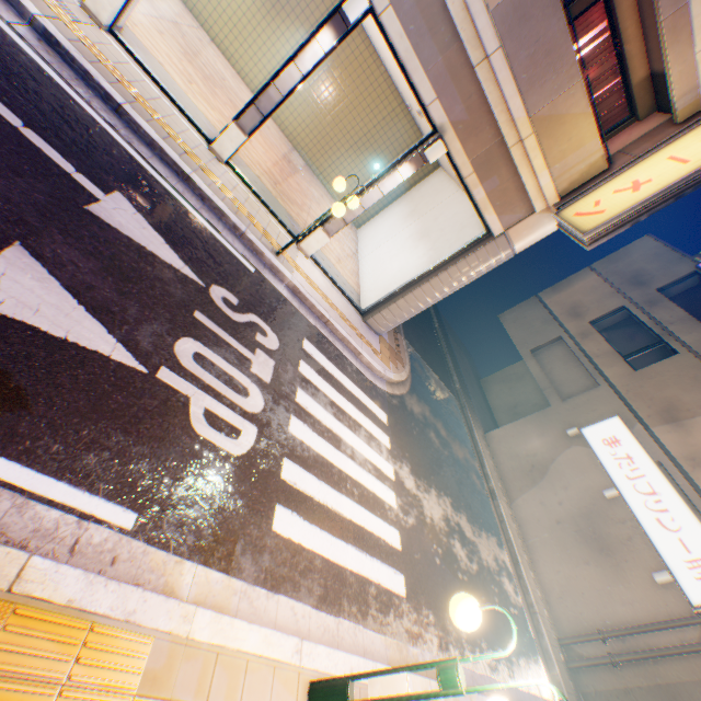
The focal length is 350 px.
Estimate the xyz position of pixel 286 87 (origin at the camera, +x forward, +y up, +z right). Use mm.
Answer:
(7172, 5390, -1311)

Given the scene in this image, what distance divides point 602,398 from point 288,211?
14661 millimetres

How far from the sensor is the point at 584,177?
8.02 metres

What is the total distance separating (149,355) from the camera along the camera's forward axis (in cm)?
422

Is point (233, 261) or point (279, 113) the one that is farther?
point (279, 113)

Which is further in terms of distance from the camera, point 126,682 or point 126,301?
point 126,301

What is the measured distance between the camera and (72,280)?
12.8ft

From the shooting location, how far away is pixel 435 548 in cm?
775

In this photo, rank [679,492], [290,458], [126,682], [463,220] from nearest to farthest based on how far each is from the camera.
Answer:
[126,682]
[290,458]
[463,220]
[679,492]

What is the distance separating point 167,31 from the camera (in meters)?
9.33

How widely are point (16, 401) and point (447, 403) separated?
1423 centimetres

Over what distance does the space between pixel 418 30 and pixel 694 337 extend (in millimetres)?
15661

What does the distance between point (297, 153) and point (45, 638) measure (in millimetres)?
15732

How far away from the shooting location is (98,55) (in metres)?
6.08

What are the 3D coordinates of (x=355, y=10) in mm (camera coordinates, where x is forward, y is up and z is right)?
(6168, 5985, 87)

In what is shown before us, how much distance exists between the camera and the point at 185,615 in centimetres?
300

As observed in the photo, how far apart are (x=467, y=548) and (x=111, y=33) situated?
13.9 meters

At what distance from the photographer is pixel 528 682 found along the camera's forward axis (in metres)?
2.62

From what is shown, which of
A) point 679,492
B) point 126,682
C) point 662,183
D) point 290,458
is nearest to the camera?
point 126,682

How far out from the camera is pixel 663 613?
396 inches

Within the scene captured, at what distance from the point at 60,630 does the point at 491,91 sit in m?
9.82

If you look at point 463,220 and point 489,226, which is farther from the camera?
point 463,220

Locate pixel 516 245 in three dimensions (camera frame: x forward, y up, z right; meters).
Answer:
(9.23, 2.76, 4.37)
